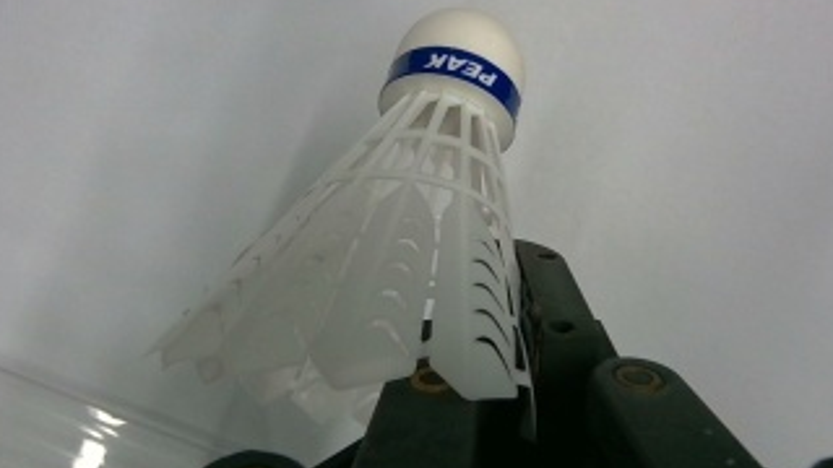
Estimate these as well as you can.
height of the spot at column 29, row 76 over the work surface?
0mm
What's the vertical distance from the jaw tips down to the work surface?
87mm
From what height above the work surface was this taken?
198mm
